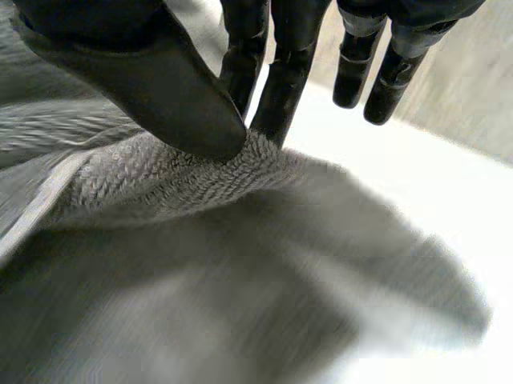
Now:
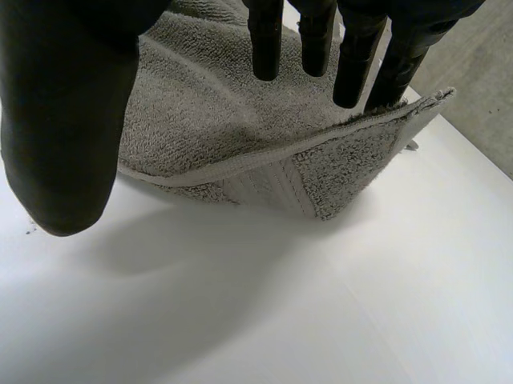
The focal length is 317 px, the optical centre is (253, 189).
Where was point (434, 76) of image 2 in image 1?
[403, 98]
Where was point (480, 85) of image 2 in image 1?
[449, 94]
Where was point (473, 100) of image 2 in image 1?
[448, 109]
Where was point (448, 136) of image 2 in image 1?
[441, 150]
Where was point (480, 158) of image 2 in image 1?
[480, 160]
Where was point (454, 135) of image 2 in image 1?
[445, 147]
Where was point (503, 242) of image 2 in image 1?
out of view
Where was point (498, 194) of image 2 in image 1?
out of view
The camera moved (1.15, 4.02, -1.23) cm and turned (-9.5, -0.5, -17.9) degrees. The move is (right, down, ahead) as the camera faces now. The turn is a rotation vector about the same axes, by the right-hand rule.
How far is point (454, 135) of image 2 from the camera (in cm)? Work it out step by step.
In image 1: (445, 147)
Lens distortion: small
Without the rotation = (445, 147) rotated by (9.5, 0.5, 17.9) degrees = (465, 157)
Shift in y = 157 - 135 = 22 px
Pixels from centre = 157 - 189 = -32 px
Depth = (focal length · move down - pixels from centre · move ahead) / shift = (317 · 4.02 - (-32) · (-1.23)) / 22 = (1274.34 - 39.36) / 22 = 1234.98 / 22 = 56.1 cm
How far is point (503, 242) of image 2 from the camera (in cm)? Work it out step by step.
In image 1: out of view, so can't triangulate
Depth by eye ≈ 34.6 cm
